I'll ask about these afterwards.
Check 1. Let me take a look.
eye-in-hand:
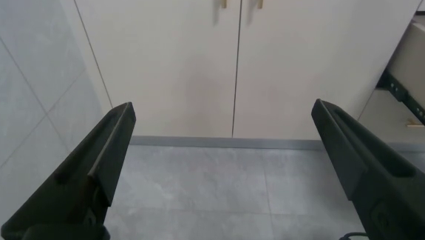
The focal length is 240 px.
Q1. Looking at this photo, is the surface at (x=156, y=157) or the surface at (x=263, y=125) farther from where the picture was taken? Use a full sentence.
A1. Between the surface at (x=156, y=157) and the surface at (x=263, y=125), the object deeper in the scene is the surface at (x=156, y=157).

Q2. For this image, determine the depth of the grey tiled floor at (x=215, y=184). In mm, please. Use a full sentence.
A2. The camera is separated from the grey tiled floor at (x=215, y=184) by 896 mm.

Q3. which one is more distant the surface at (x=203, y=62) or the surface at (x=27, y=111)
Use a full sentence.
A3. As for the surface at (x=203, y=62) and the surface at (x=27, y=111), the farther away is the surface at (x=203, y=62).

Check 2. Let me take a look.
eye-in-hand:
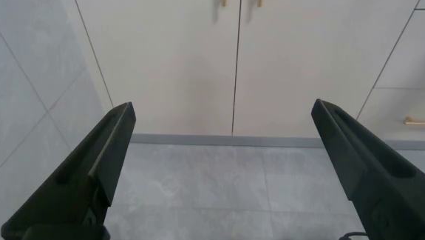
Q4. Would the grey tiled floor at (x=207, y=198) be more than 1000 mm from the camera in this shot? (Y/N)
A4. N

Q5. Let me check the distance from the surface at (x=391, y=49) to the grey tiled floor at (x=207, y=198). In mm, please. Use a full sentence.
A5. distance from the surface at (x=391, y=49) to the grey tiled floor at (x=207, y=198) is roughly 709 mm

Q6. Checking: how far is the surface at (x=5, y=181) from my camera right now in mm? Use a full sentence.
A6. In camera coordinates, the surface at (x=5, y=181) has a depth of 438 mm.

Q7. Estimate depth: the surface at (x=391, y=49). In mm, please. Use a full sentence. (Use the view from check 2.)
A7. Seen from the camera, the surface at (x=391, y=49) lies at a depth of 643 mm.

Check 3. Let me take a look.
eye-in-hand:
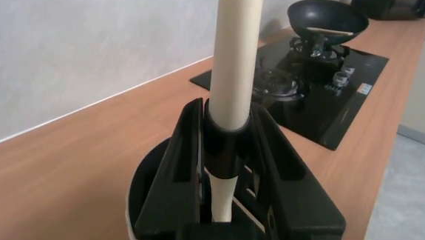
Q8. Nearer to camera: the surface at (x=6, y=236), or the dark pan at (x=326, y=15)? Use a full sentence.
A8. Of the two, the surface at (x=6, y=236) and the dark pan at (x=326, y=15), the one nearest the camera is the surface at (x=6, y=236).

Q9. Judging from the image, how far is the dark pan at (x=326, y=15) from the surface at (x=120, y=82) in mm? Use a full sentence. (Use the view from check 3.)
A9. Taking depth into account, the dark pan at (x=326, y=15) and the surface at (x=120, y=82) are 820 mm apart.

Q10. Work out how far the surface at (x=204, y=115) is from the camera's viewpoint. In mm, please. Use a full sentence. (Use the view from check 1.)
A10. The surface at (x=204, y=115) sits 828 mm from the camera.

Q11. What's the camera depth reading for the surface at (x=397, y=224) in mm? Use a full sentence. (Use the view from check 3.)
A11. The camera is separated from the surface at (x=397, y=224) by 1302 mm.

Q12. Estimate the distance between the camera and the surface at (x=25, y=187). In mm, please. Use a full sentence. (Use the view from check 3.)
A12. From the lens, the surface at (x=25, y=187) is about 372 mm away.

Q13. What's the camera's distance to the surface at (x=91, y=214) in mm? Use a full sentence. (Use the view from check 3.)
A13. The z-distance from the camera to the surface at (x=91, y=214) is 345 mm.

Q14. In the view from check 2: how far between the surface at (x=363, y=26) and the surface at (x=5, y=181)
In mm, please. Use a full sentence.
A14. The direct distance between the surface at (x=363, y=26) and the surface at (x=5, y=181) works out to 856 mm.

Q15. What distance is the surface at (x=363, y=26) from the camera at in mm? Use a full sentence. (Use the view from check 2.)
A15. Looking through the camera, the surface at (x=363, y=26) is about 603 mm away.

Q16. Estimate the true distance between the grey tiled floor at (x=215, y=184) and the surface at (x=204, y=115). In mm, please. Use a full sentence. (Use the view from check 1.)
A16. Measured in 3D, the distance from the grey tiled floor at (x=215, y=184) to the surface at (x=204, y=115) is 266 mm.

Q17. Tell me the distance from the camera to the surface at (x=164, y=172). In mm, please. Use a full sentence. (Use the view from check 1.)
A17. Looking through the camera, the surface at (x=164, y=172) is about 942 mm away.

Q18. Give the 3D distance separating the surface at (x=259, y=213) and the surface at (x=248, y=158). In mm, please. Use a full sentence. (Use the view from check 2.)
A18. Going straight from the surface at (x=259, y=213) to the surface at (x=248, y=158) covers 235 mm.

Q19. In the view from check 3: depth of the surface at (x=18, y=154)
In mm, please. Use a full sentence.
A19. The picture puts the surface at (x=18, y=154) at a depth of 425 mm.

